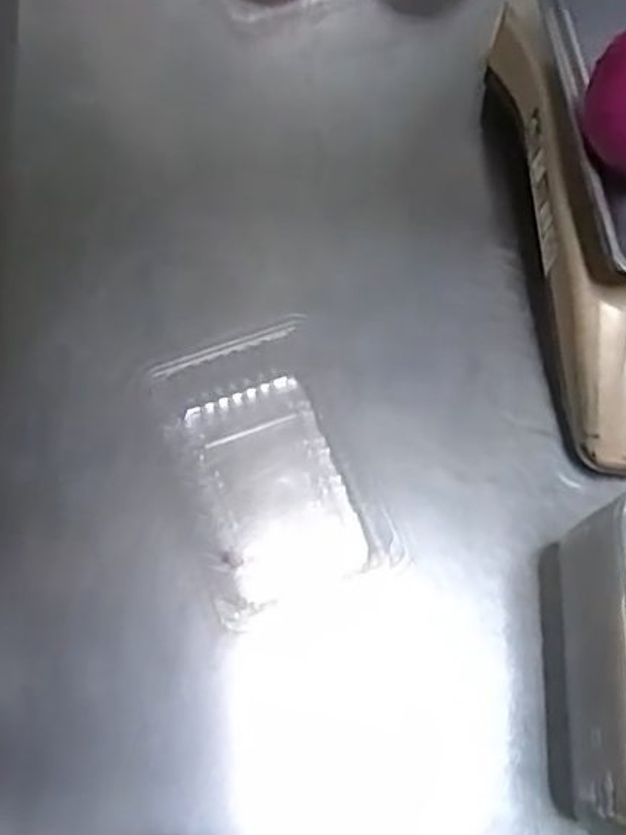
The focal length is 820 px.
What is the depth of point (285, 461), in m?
0.504
